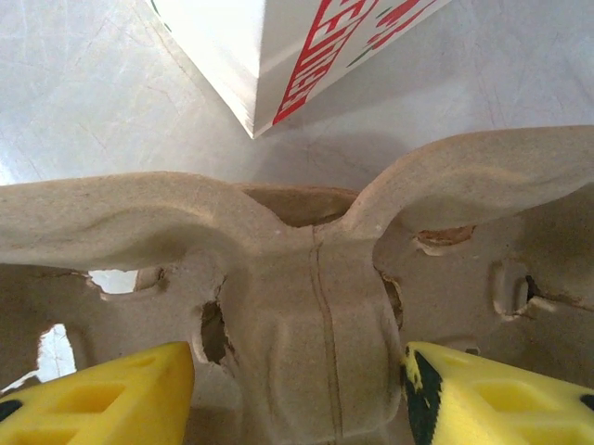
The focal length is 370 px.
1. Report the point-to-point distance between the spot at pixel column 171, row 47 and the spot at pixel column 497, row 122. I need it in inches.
7.2 inches
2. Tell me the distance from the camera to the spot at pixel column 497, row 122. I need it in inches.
8.3 inches
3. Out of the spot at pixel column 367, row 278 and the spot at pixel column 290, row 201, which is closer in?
The spot at pixel column 367, row 278
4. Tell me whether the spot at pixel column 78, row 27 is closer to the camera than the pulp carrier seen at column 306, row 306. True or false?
False
